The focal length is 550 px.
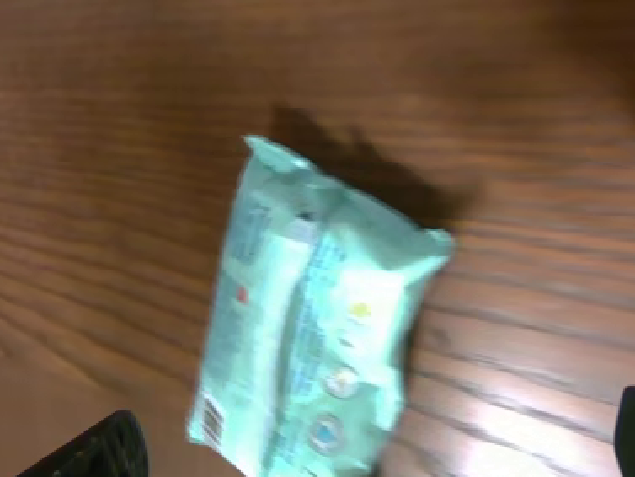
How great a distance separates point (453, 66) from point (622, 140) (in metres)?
0.056

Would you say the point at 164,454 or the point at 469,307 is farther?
the point at 164,454

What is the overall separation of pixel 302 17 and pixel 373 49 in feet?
0.104

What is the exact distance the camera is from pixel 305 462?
182 millimetres

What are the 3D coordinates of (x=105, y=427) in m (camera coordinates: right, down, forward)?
(-0.033, 0.030, 0.088)

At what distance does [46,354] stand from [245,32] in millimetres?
198

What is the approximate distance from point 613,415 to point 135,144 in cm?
21.5

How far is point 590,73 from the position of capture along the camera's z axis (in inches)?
6.02

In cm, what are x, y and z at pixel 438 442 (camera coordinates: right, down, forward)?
(4.3, 7.1, 18.7)

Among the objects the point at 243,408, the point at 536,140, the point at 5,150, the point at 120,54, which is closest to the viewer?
the point at 536,140

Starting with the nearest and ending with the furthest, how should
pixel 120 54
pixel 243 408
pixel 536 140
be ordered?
1. pixel 536 140
2. pixel 243 408
3. pixel 120 54

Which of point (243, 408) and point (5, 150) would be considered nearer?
point (243, 408)

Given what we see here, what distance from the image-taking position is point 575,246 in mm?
159

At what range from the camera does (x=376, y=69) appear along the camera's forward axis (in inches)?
7.36

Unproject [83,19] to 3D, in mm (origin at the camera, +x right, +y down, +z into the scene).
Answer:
(-105, -99, 258)

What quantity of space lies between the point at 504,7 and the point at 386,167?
0.062m

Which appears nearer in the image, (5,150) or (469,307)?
(469,307)

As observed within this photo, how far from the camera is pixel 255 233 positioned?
0.584 feet

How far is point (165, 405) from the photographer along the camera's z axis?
25.4 centimetres

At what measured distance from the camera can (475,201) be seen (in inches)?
6.81

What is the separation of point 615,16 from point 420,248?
0.283 feet

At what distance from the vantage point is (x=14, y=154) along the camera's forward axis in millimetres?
294

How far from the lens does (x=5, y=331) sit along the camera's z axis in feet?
1.027
